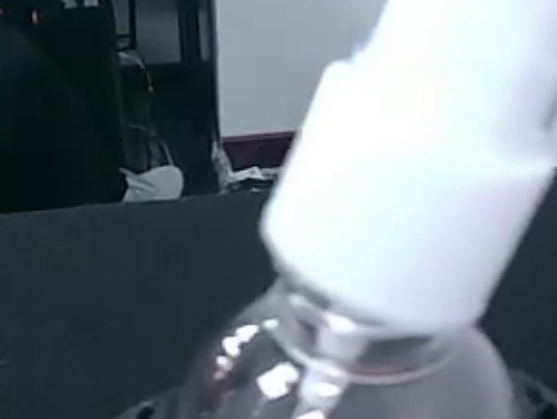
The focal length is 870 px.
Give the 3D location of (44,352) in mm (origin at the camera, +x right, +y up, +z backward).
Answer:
(-63, -39, -236)

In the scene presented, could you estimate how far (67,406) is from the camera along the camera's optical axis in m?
0.220

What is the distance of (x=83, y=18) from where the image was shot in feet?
4.748

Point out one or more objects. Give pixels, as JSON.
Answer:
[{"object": "capped bottle", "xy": [335, 391]}]

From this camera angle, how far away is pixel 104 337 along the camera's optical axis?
0.787 feet

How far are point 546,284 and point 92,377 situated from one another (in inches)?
5.40

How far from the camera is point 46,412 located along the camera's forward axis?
0.718ft

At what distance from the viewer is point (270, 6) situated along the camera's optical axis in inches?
60.44

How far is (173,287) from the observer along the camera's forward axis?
0.258 meters

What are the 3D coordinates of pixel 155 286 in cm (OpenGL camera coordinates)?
(-3.7, -2.3, -25.9)

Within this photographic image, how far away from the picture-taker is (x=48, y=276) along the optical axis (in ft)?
0.863

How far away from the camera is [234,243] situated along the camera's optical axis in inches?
11.05
